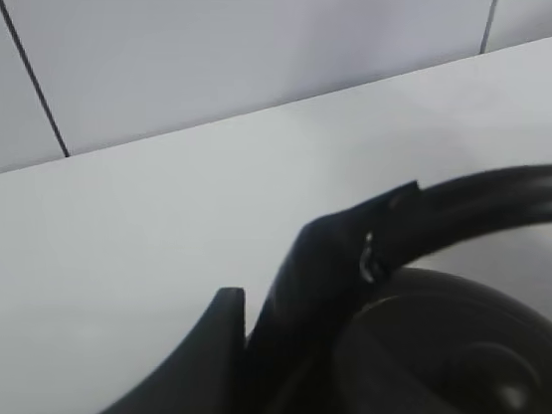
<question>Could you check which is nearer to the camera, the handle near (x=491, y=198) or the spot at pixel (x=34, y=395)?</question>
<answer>The handle near (x=491, y=198), it seems.</answer>
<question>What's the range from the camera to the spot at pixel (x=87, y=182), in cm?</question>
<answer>The depth is 38.7 cm.</answer>
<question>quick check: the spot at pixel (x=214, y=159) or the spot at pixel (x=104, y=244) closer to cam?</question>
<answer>The spot at pixel (x=104, y=244) is nearer.</answer>
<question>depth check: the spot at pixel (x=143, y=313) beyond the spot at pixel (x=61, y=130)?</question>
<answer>No</answer>
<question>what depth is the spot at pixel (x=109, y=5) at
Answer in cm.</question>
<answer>It's about 33.9 cm away.</answer>
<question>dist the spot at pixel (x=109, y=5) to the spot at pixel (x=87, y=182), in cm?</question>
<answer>Around 13.4 cm.</answer>
